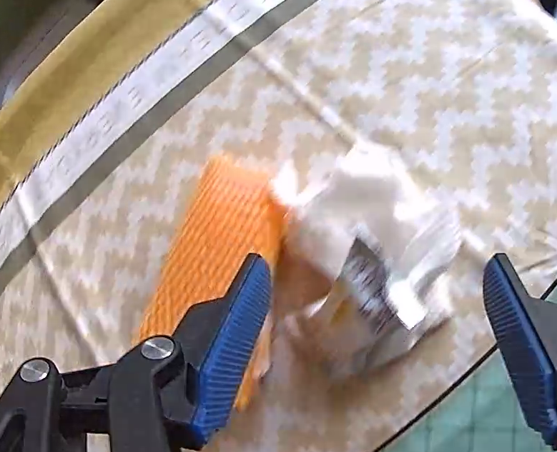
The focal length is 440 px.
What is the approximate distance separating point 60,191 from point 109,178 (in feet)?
0.189

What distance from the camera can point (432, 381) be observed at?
0.777 ft

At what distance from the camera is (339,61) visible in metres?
0.300

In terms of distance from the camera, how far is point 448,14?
0.284 meters

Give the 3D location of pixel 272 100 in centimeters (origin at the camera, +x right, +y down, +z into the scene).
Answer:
(-0.6, -8.9, 30.8)

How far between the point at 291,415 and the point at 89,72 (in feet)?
1.082

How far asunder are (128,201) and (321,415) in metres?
0.204

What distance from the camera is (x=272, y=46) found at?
0.320 m

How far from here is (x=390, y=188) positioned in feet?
0.792

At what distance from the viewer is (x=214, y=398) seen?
0.285ft

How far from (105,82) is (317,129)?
0.684 ft

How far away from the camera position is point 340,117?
11.42 inches

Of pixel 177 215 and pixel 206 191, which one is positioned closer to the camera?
pixel 206 191

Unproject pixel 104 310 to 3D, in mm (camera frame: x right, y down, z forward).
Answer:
(-133, 66, 311)

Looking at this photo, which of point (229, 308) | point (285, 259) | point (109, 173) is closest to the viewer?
point (229, 308)

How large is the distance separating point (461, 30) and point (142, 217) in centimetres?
27.4

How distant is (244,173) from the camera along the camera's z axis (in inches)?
10.16

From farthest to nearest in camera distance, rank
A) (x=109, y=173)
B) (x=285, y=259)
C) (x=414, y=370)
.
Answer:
(x=109, y=173) > (x=285, y=259) > (x=414, y=370)

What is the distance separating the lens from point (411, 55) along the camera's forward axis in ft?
0.936

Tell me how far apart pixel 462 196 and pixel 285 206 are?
0.359 ft

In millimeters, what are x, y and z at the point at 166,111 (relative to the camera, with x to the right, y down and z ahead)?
(-92, -87, 335)

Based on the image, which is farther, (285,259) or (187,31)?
(187,31)

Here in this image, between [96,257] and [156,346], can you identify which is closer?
[156,346]
